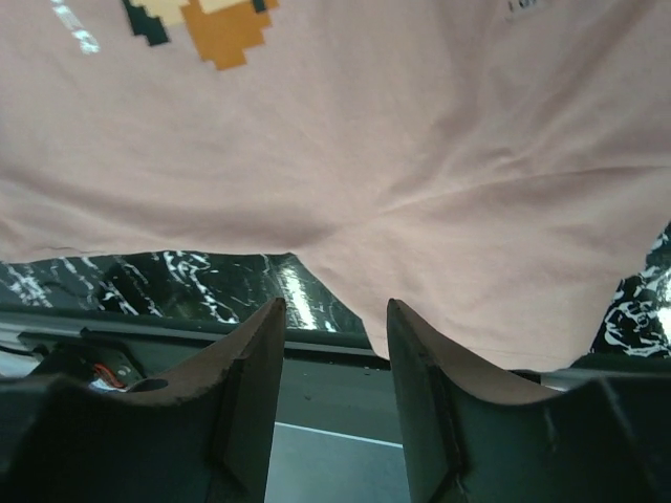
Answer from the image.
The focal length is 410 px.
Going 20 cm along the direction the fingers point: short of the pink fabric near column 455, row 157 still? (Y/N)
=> N
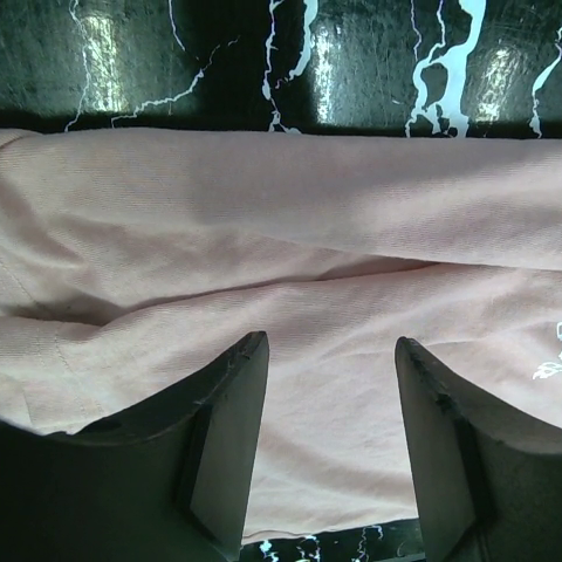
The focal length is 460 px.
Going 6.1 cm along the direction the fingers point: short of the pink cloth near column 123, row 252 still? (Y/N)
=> N
